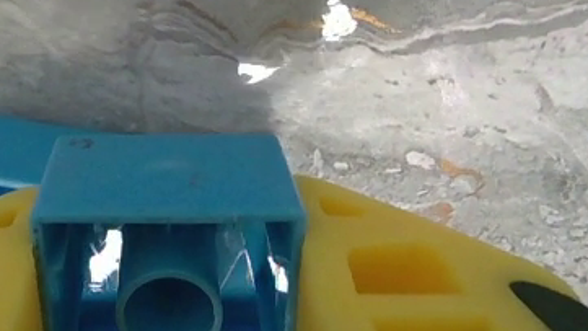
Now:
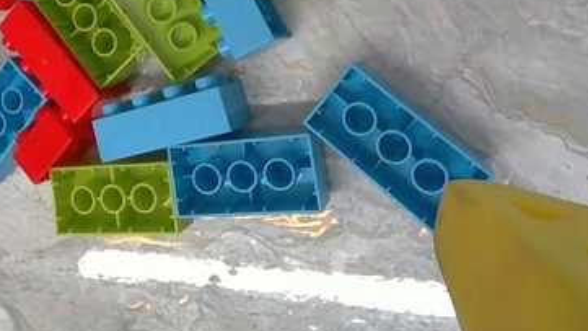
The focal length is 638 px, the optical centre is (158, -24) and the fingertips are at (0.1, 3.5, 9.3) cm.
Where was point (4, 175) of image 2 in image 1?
out of view
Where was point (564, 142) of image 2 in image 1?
[371, 48]
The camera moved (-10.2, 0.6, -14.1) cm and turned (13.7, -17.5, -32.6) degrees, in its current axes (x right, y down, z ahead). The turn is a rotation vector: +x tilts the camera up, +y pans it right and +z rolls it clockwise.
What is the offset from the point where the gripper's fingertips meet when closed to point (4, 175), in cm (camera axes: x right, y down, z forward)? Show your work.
Same point in image 1: out of view, so can't triangulate
Depth: about 32.9 cm
Right of the camera = (x - centre x) * depth / focal length = (4 - 158) * 32.9 / 638 = -7.9 cm
Down from the camera = (y - centre y) * depth / focal length = (175 - (-24)) * 32.9 / 638 = 10.3 cm
Offset = (right, down, depth) - fingertips = (-7.9, 10.3, 32.9) - (0.1, 3.5, 9.3) = (-8.0, 6.8, 23.6) cm
Is that point where the fingertips would close? no
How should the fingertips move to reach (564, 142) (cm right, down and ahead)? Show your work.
Same point in image 1: (371, 48)
Lens distortion: small
With the camera's turn undone = (371, 48) rotated by (-13.7, 17.5, 32.6) degrees = (495, 425)
Parallax in y = 425 - 142 = 283 px
Pixels from centre = 425 - (-24) = 449 px
Depth = (focal length * move down - pixels from centre * move ahead) / parallax = (638 * 0.6 - 449 * (-14.1)) / 283 = (382.8 - (-6330.9)) / 283 = 6713.7 / 283 = 23.7 cm
Right of the camera: about 15.3 cm
Down from the camera: about 6.3 cm
Offset = (right, down, depth) - fingertips = (15.3, 6.3, 23.7) - (0.1, 3.5, 9.3) = (15.2, 2.8, 14.4) cm
Is that point where the fingertips would close? no
